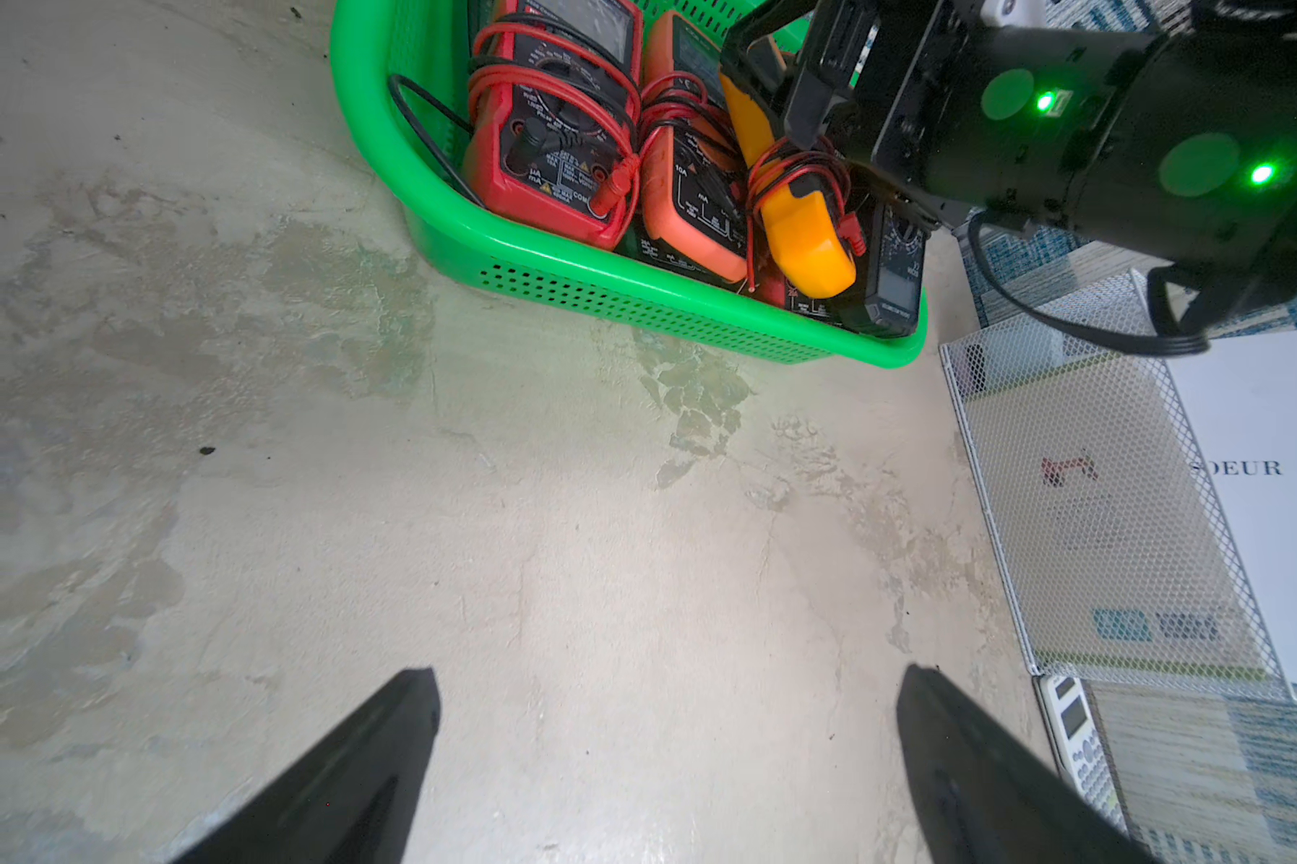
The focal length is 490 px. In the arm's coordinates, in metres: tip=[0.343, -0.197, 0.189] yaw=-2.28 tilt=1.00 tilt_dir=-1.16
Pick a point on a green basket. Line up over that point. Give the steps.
Green basket: at (392, 35)
Spot straight below the gripper: (467, 657)
Offset right in the image ≈ -0.080 m
Offset up in the image ≈ 0.215 m
Image right, in the arm's axes = (cos(yaw), sin(yaw)) = (cos(-2.28), sin(-2.28)) = (-0.651, -0.759)
Image up, in the arm's axes = (-sin(yaw), cos(yaw)) = (0.759, -0.651)
Move = offset right × image right + offset up × image up = -0.080 × (-0.651, -0.759) + 0.215 × (0.759, -0.651) = (0.215, -0.079) m
New position = tip + move = (0.343, -0.197) + (0.215, -0.079) = (0.558, -0.276) m
Length of the move = √(0.215² + (-0.079)²) = 0.229 m
Lined up before the move (within 0.02 m)? 0.229 ≥ 0.02, so no
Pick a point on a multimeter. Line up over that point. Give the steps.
Multimeter: at (556, 49)
Spot straight below the gripper: (467, 657)
Offset right in the image ≈ -0.017 m, ignoring height (the point only appears right of the landing spot because of the viewpoint)
Offset up in the image ≈ 0.257 m
Image right, in the arm's axes = (cos(yaw), sin(yaw)) = (cos(-2.28), sin(-2.28)) = (-0.651, -0.759)
Image up, in the arm's axes = (-sin(yaw), cos(yaw)) = (0.759, -0.651)
Move = offset right × image right + offset up × image up = -0.017 × (-0.651, -0.759) + 0.257 × (0.759, -0.651) = (0.206, -0.154) m
New position = tip + move = (0.343, -0.197) + (0.206, -0.154) = (0.549, -0.351) m
Length of the move = √(0.206² + (-0.154)²) = 0.257 m
Lined up before the move (within 0.02 m)? 0.257 ≥ 0.02, so no
